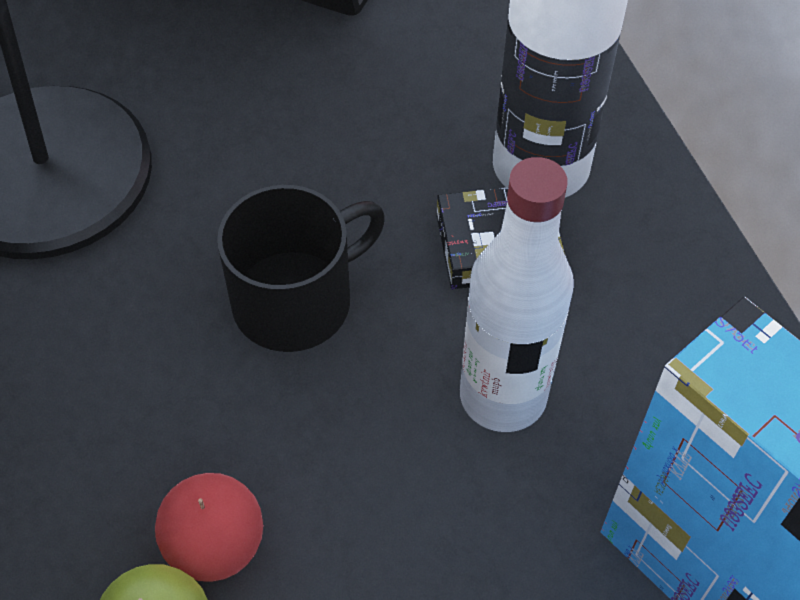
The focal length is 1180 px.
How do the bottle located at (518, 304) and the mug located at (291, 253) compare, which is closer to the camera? the bottle
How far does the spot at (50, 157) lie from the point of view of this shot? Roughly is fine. 89 cm
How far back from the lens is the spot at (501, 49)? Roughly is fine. 98 cm
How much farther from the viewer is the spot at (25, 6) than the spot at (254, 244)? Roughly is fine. 17 cm
